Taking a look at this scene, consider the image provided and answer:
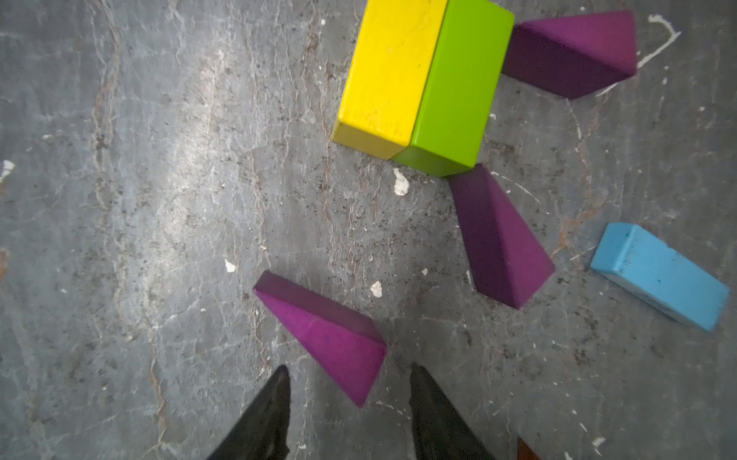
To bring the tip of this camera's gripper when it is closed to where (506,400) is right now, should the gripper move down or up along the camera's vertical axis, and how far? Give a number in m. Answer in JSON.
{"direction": "down", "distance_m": 0.042}

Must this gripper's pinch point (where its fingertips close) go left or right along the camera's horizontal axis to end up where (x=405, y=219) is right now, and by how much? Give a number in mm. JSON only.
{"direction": "right", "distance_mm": 25}

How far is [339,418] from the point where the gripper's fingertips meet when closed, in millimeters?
56

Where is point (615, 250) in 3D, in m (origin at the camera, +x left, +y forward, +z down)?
(-0.146, 0.145, 0.010)

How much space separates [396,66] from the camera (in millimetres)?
96

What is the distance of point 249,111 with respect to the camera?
0.115 meters

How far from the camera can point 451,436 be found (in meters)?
0.062

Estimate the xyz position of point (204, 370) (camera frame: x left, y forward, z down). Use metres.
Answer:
(0.070, 0.119, 0.060)

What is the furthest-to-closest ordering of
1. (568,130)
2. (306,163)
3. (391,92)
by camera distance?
(568,130)
(306,163)
(391,92)

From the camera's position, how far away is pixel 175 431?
11.9 centimetres

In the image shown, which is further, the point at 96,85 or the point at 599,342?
the point at 599,342

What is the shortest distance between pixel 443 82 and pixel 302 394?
0.146m

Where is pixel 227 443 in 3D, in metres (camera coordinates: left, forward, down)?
(0.030, 0.061, 0.047)

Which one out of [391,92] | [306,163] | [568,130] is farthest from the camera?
[568,130]

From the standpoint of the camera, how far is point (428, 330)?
138mm

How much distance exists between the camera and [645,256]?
0.470ft

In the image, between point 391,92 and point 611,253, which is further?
point 611,253

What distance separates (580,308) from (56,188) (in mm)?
268

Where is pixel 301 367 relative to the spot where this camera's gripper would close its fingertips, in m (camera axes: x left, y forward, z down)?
(0.027, 0.032, 0.013)

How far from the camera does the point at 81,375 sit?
11.0 centimetres

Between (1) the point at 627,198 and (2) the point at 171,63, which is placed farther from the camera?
(1) the point at 627,198

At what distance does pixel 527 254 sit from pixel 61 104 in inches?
7.85

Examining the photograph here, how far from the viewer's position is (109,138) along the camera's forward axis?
106mm

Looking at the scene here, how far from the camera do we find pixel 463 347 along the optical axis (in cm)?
14.3

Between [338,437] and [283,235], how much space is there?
10.2cm

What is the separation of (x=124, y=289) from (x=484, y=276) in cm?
16.5
